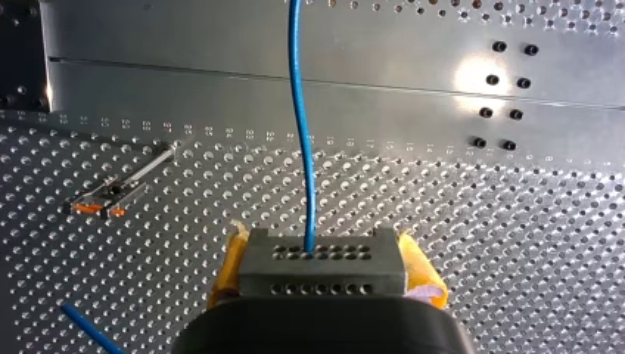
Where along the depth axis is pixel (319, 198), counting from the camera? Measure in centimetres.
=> 45.8
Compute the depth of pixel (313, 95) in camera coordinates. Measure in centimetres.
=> 42.5
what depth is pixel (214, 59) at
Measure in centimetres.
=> 41.4
